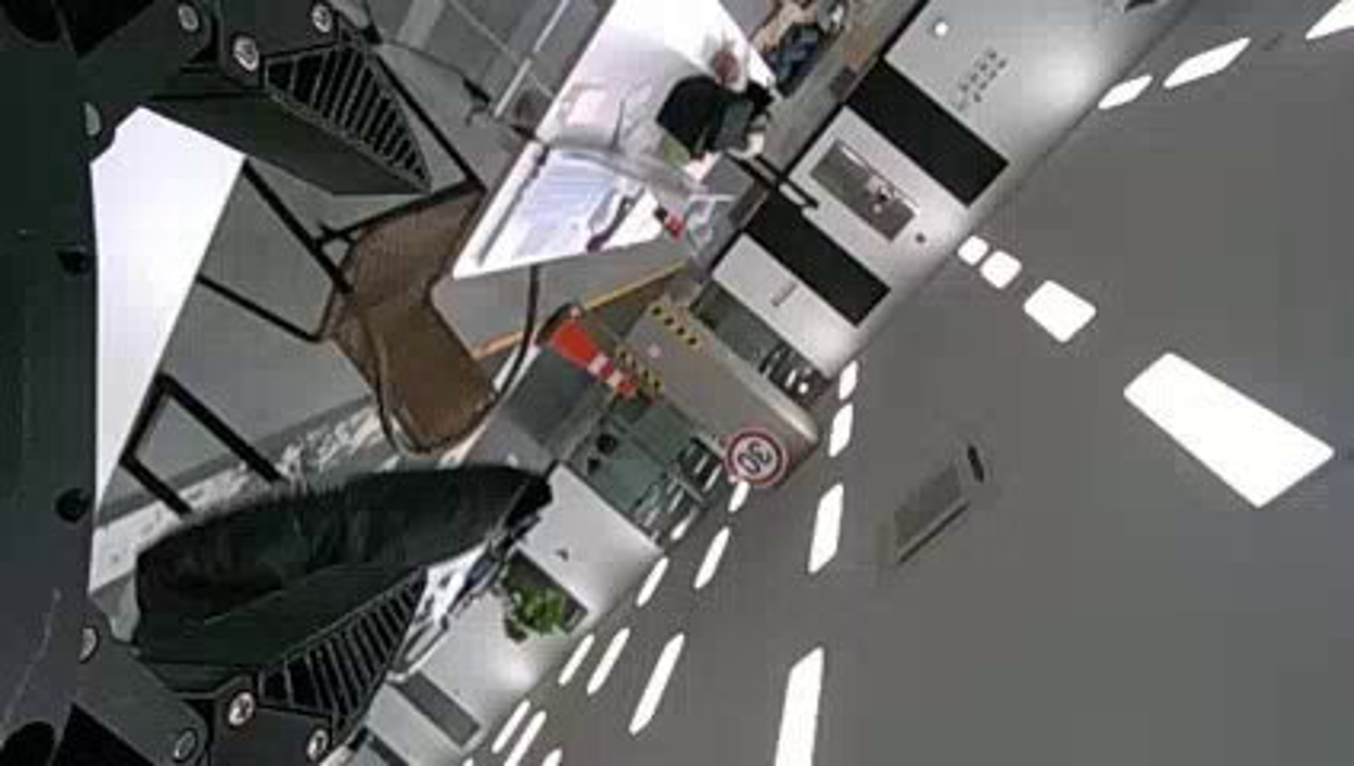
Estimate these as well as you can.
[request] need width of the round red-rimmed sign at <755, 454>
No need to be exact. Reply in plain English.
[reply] The span of the round red-rimmed sign at <755, 454> from edge to edge is 46 cm.
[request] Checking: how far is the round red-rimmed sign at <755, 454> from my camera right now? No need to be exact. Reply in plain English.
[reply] From where the picture was taken, the round red-rimmed sign at <755, 454> is about 529 cm away.
